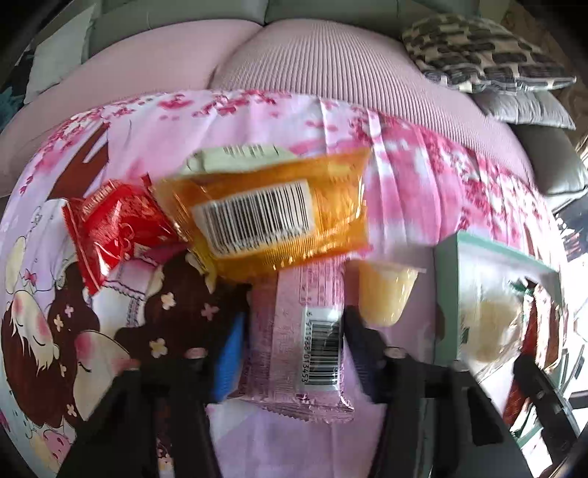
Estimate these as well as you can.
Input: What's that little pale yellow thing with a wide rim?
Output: It looks like a small jelly cup.
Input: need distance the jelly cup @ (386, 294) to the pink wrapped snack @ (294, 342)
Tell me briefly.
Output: Roughly 5.6 centimetres in a straight line.
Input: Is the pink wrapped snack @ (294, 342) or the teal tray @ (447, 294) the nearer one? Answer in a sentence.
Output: That's the pink wrapped snack.
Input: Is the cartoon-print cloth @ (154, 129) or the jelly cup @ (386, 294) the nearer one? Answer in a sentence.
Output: The closer one is the jelly cup.
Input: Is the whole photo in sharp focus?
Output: No, the gripper in front is blurry.
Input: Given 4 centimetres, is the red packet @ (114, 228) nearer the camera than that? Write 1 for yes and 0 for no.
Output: 0
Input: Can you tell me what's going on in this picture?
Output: A black gripper is reaching toward a pile of snack packets on a colourful cartoon-print cloth, with a green-rimmed container to the right and a sofa behind.
